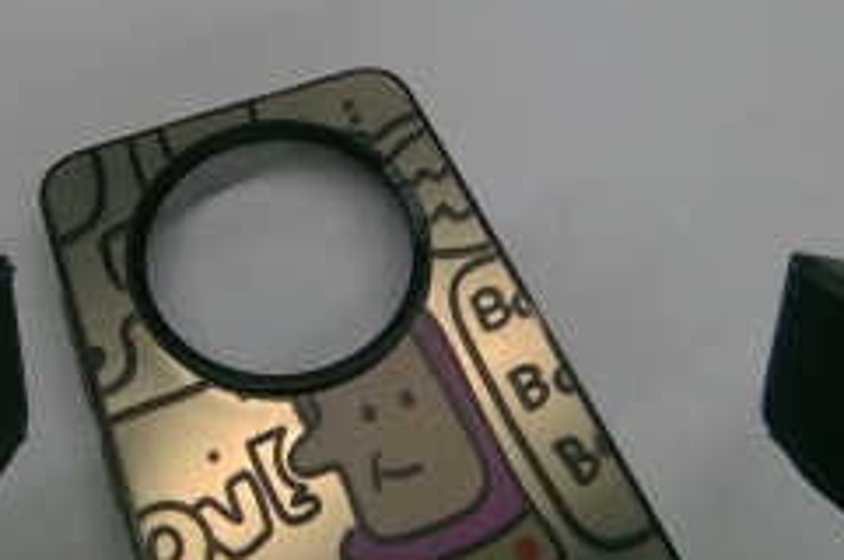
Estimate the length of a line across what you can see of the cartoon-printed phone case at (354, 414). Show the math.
True size ≈ 7.8 cm
Endpoints: (117, 486), (560, 353)
Apparent size = √((560 - 117)² + (486 - 353)²) = 463 px
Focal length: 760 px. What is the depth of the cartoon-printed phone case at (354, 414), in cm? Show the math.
Depth = focal length × true size / apparent size = 760 × 7.8 / 463 = 12.8 cm
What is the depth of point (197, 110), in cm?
17.1
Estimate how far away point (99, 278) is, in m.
0.140
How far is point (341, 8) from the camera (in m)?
0.186
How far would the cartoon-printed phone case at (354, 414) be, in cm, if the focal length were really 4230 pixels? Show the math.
Depth = focal length × true size / apparent size = 4230 × 7.8 / 463 = 71.3 cm
